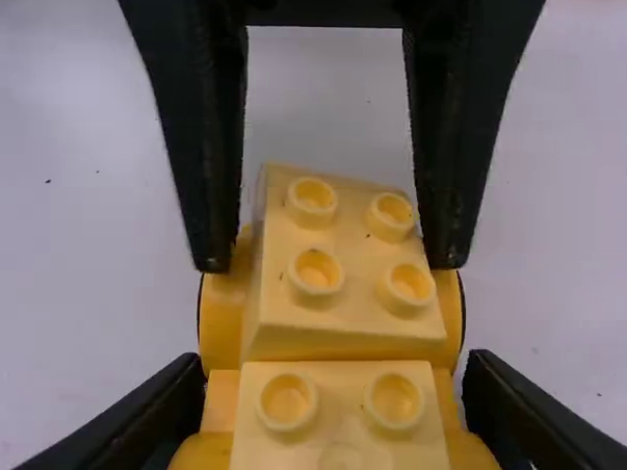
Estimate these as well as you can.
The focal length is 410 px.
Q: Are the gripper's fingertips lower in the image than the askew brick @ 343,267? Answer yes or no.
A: Yes
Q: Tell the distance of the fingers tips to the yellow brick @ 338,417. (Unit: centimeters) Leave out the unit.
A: 3.3
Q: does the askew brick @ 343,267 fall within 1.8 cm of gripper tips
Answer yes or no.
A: No
